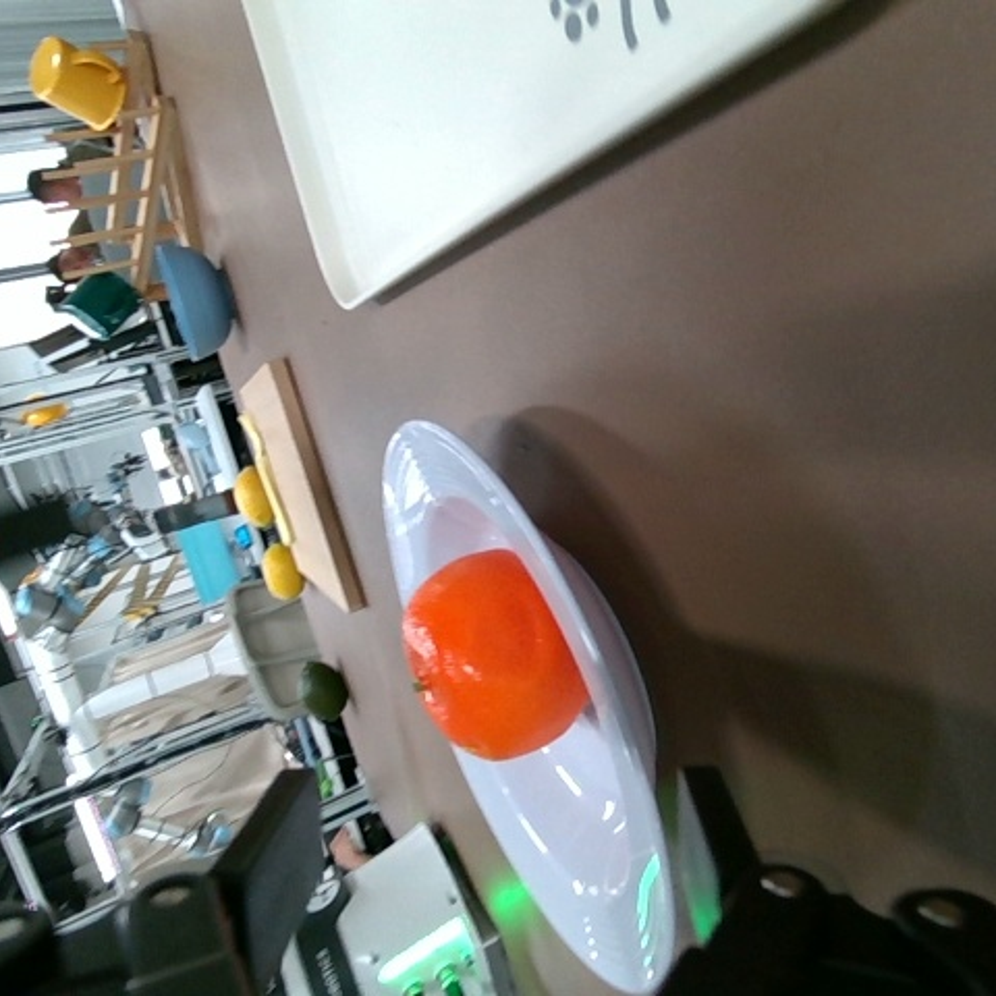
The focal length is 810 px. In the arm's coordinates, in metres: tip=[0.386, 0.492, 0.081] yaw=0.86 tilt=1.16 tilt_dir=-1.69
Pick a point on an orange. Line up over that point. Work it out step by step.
Orange: at (492, 652)
Spot straight below the gripper: (794, 653)
Offset right in the image ≈ -0.081 m
Offset up in the image ≈ -0.056 m
Image right, in the arm's axes = (cos(yaw), sin(yaw)) = (cos(0.86), sin(0.86)) = (0.652, 0.758)
Image up, in the arm's axes = (-sin(yaw), cos(yaw)) = (-0.758, 0.652)
Move = offset right × image right + offset up × image up = -0.081 × (0.652, 0.758) + (-0.056) × (-0.758, 0.652) = (-0.010, -0.098) m
New position = tip + move = (0.386, 0.492) + (-0.010, -0.098) = (0.376, 0.394) m
Distance to move = √((-0.010)² + (-0.098)²) = 0.099 m
Lined up before moving (within 0.02 m)? 0.099 ≥ 0.02, so no
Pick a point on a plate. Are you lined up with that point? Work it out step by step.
Plate: at (579, 820)
Spot straight below the gripper: (794, 653)
Offset right in the image ≈ -0.064 m
Offset up in the image ≈ -0.151 m
Image right, in the arm's axes = (cos(yaw), sin(yaw)) = (cos(0.86), sin(0.86)) = (0.652, 0.758)
Image up, in the arm's axes = (-sin(yaw), cos(yaw)) = (-0.758, 0.652)
Move = offset right × image right + offset up × image up = -0.064 × (0.652, 0.758) + (-0.151) × (-0.758, 0.652) = (0.073, -0.147) m
New position = tip + move = (0.386, 0.492) + (0.073, -0.147) = (0.459, 0.345) m
Distance to move = √(0.073² + (-0.147)²) = 0.164 m
Lined up (within 0.02 m)? 0.164 ≥ 0.02, so no
